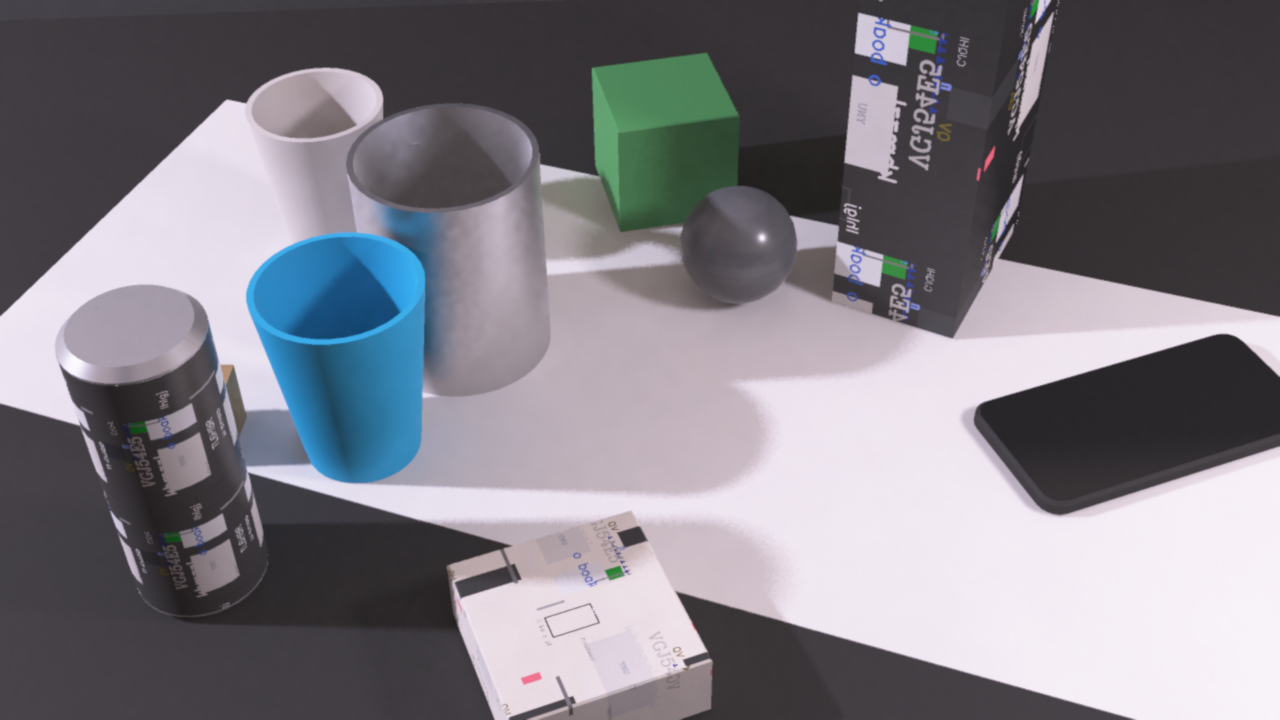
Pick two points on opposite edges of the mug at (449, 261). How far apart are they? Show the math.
Real span ≈ 13.3 cm
Endpoints: (438, 104), (459, 395)
Span in the image = √((459 − 438)² + (395 − 104)²) = 292 px
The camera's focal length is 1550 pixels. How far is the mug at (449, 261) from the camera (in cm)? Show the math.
Distance = focal length × real span ÷ span in the image = 1550 × 13.3 ÷ 292 = 70.6 cm
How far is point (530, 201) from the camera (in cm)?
66.9
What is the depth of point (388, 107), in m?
0.897
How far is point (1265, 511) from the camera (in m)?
0.654
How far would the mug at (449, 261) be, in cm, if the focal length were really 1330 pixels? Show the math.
Distance = focal length × real span ÷ span in the image = 1330 × 13.3 ÷ 292 = 60.6 cm
